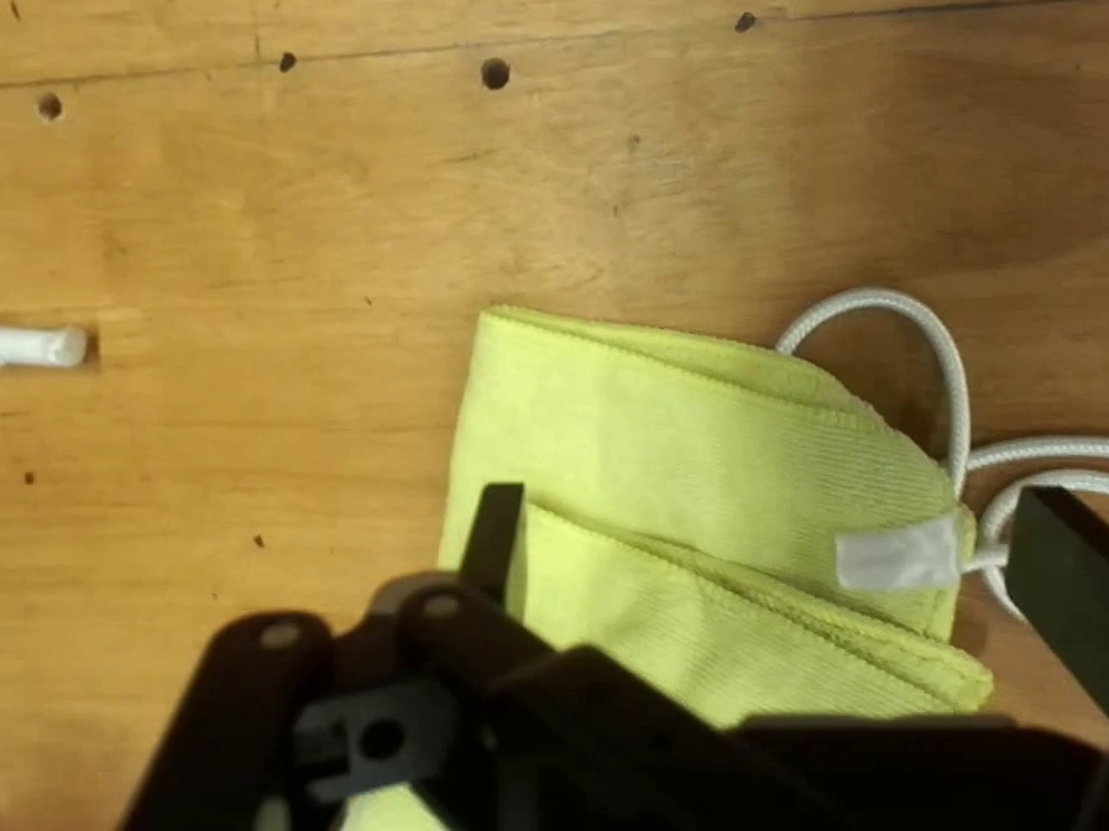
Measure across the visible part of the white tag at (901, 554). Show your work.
Physical size ≈ 3.3 cm
Edge pixels: (836, 561), (958, 549)
Size in the image = √((958 - 836)² + (561 - 549)²) = 123 px
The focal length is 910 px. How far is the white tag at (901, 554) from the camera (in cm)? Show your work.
Distance = focal length × physical size / size in the image = 910 × 3.3 / 123 = 24.4 cm
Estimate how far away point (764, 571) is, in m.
0.274
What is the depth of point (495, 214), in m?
0.291
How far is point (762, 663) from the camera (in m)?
0.263
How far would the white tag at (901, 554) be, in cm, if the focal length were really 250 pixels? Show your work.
Distance = focal length × physical size / size in the image = 250 × 3.3 / 123 = 6.7 cm
